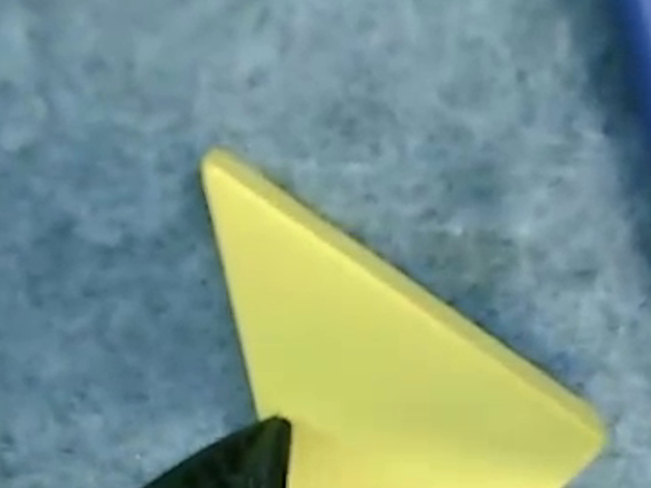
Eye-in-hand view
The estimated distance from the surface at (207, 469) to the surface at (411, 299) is 3.5 centimetres.
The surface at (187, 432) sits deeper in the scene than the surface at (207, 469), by 2.3 centimetres.
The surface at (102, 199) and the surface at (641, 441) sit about 9.3 centimetres from each other.
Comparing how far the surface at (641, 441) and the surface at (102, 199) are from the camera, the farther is the surface at (641, 441).
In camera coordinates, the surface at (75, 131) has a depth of 10.6 centimetres.
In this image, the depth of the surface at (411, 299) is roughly 10.7 centimetres.
